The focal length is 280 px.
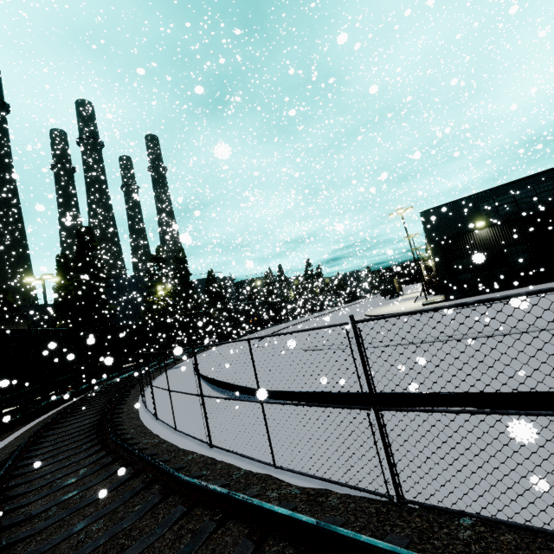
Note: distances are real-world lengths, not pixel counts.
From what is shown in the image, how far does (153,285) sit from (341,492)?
41872 mm

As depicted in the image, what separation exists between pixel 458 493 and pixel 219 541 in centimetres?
271

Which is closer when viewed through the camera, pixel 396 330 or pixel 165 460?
pixel 165 460

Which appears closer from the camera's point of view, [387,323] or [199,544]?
[199,544]

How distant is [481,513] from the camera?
9.12ft

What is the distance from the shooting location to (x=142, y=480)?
459 centimetres

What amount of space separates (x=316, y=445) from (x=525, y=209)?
82.5 feet

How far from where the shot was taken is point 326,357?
448 inches

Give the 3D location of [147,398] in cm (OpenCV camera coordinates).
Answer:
(-579, 544, 1239)

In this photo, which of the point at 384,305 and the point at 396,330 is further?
the point at 384,305

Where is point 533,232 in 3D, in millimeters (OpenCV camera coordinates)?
(18922, -3287, 20422)

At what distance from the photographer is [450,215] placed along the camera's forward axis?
75.4 feet

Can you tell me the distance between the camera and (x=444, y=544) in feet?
8.12

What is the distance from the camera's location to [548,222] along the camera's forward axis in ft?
65.7

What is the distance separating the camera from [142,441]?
22.7 feet

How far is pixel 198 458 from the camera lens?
538 cm

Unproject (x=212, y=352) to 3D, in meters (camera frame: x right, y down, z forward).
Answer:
(-6.01, 7.05, 25.80)

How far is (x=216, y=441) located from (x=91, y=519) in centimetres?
243

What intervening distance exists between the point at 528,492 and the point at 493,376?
3.28 metres

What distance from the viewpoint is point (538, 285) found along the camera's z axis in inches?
789

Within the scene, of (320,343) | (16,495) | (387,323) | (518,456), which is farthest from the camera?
(387,323)

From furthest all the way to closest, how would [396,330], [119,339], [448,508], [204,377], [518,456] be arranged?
[119,339], [396,330], [204,377], [518,456], [448,508]

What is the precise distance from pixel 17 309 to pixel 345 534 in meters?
50.4
